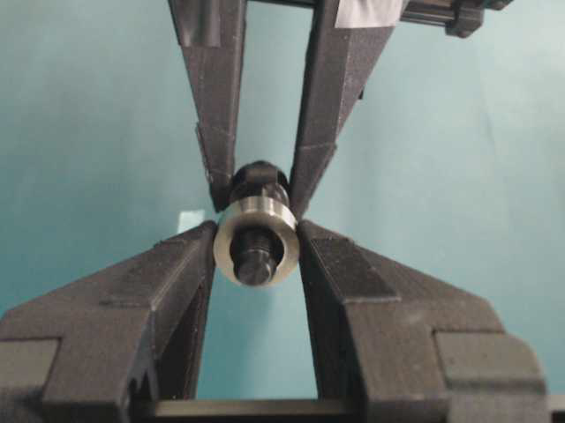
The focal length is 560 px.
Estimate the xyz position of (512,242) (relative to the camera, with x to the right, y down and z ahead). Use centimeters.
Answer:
(14.2, 2.1, 33.0)

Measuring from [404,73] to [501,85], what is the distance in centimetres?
8.0

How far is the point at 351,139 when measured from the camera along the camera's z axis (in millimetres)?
349

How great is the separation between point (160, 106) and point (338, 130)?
177 mm

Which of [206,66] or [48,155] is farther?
[48,155]

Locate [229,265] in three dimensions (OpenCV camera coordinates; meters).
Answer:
(-0.012, 0.017, 0.163)

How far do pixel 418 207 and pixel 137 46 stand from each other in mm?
199

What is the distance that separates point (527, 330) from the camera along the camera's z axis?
0.971ft

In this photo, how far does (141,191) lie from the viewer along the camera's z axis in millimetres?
291

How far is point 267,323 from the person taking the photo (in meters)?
0.264

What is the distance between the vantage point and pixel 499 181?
1.174 feet

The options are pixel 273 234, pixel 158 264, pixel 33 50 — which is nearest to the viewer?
pixel 158 264

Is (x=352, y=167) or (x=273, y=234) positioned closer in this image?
(x=273, y=234)

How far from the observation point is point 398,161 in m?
0.347

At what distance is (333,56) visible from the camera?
17.0 cm

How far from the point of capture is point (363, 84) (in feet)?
0.563

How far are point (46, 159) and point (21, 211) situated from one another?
0.110 feet

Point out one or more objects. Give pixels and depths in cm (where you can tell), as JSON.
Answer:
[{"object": "small pale chip", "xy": [189, 220]}, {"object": "washer", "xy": [257, 220], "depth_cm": 16.0}]
